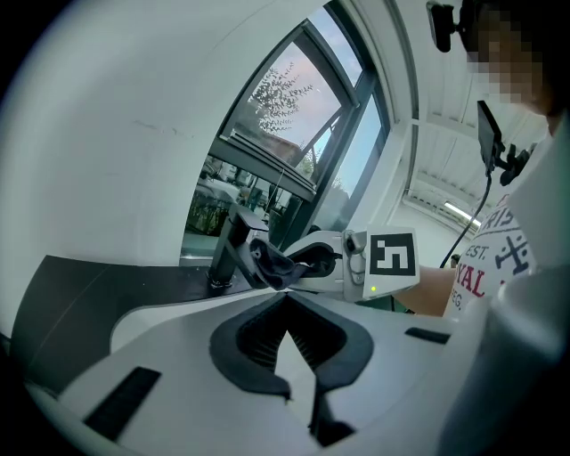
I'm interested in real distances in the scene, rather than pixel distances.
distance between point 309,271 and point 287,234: 0.899 m
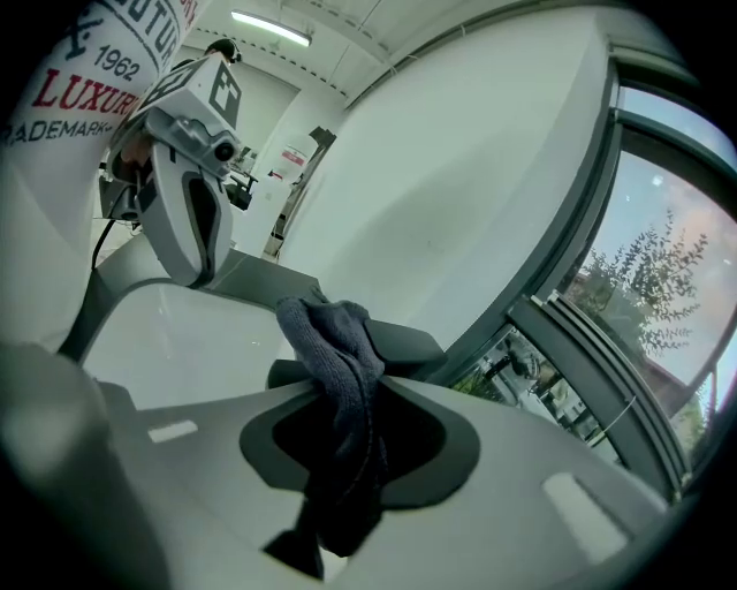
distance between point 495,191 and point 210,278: 0.366 m
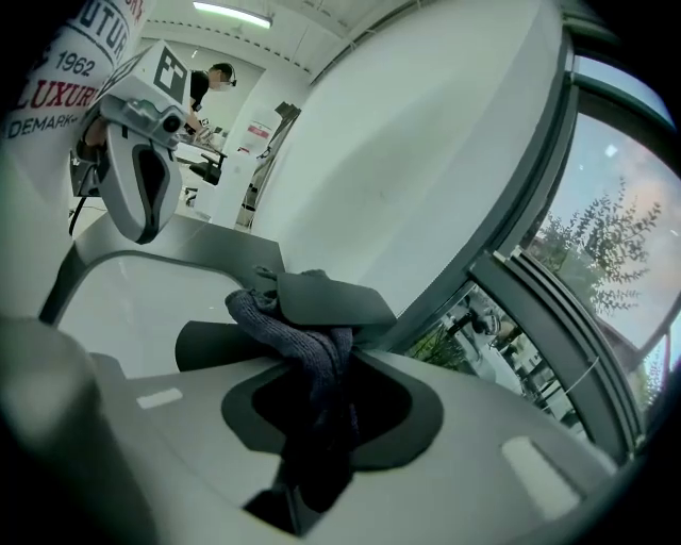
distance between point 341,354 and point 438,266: 0.316 m
